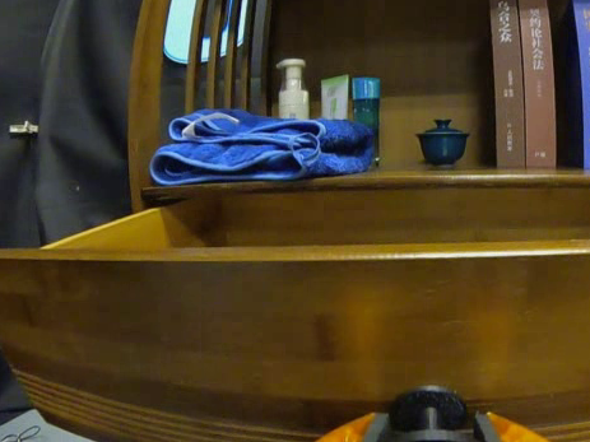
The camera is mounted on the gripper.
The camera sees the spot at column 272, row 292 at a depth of 13.8 cm.
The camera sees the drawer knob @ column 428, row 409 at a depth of 11.5 cm.
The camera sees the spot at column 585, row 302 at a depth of 10.7 cm.
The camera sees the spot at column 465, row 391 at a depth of 12.5 cm.
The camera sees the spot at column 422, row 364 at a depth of 12.7 cm.
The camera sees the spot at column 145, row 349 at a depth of 16.1 cm.
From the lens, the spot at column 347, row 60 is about 64.1 cm away.
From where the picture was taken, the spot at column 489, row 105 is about 58.1 cm away.
